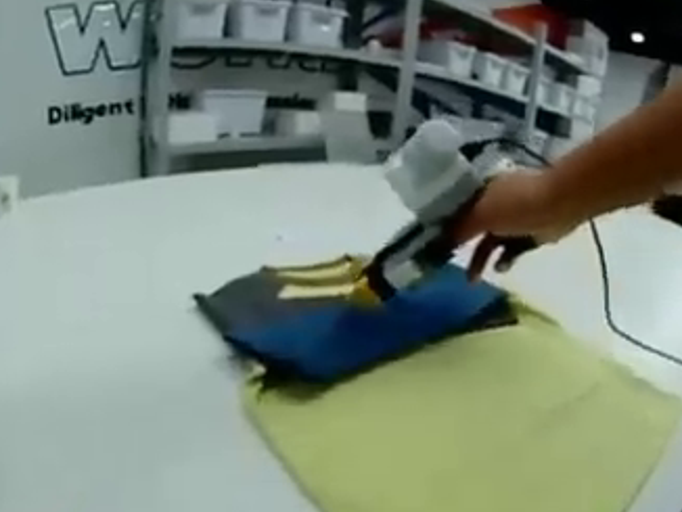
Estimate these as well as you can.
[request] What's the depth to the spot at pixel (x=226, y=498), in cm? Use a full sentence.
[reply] From the lens, the spot at pixel (x=226, y=498) is about 22.1 cm away.
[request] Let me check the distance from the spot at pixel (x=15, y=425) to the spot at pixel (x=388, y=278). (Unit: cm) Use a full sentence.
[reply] The estimated distance from the spot at pixel (x=388, y=278) to the spot at pixel (x=15, y=425) is 33.9 cm.
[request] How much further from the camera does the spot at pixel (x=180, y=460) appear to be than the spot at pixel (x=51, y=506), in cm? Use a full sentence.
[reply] Along the optical axis, the spot at pixel (x=180, y=460) is offset behind the spot at pixel (x=51, y=506) by 5.5 cm.
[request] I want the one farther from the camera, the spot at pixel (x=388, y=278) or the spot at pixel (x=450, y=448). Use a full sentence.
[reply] Between the spot at pixel (x=388, y=278) and the spot at pixel (x=450, y=448), the greater distance from the camera belongs to the spot at pixel (x=388, y=278).
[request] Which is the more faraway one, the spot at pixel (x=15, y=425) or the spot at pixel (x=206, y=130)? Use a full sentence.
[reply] When the spot at pixel (x=15, y=425) and the spot at pixel (x=206, y=130) are compared by camera distance, the farther is the spot at pixel (x=206, y=130).
